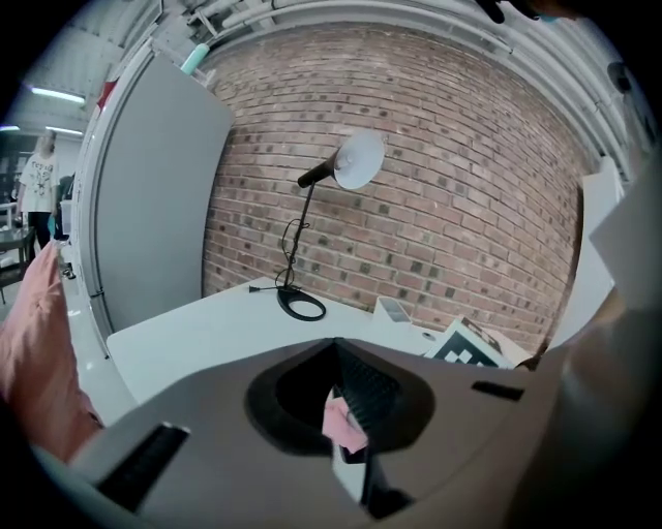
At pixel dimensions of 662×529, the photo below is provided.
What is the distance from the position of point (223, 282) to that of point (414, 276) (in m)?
0.90

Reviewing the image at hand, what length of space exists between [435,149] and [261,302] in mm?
849

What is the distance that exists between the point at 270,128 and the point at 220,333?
2.711 feet

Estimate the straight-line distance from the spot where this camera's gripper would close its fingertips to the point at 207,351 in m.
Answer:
0.29

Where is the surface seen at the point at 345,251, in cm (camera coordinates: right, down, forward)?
(5.4, -4.4, 59.0)

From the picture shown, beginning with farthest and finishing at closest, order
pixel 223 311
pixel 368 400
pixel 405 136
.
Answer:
pixel 405 136
pixel 223 311
pixel 368 400

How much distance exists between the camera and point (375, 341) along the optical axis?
1.364 feet

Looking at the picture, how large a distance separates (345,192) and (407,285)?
0.43 meters

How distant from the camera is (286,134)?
1.820ft

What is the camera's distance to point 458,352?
0.10 metres

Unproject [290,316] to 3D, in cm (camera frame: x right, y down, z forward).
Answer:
(-12.2, 15.7, 43.3)

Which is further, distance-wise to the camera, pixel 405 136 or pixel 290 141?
pixel 290 141

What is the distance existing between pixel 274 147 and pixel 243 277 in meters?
0.62

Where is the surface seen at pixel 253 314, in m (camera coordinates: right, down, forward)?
(-0.212, 0.140, 0.388)

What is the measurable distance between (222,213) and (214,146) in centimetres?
32.2

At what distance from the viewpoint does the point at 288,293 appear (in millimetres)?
529

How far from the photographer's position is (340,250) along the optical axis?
1.946 feet

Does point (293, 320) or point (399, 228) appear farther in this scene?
point (399, 228)

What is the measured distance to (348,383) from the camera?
8.5cm

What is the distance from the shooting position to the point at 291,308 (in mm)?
479

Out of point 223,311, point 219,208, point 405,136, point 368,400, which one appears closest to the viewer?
point 368,400

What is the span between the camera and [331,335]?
1.307 ft

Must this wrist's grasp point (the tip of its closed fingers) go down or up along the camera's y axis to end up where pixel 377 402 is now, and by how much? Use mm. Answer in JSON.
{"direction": "down", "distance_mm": 18}

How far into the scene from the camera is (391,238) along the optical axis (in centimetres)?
55.2

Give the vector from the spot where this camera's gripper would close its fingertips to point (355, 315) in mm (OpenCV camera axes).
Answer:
(76, 136, 433)

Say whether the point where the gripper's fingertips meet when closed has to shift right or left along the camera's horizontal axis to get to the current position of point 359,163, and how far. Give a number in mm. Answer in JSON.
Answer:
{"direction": "right", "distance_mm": 66}

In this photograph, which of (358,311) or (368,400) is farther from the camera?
(358,311)
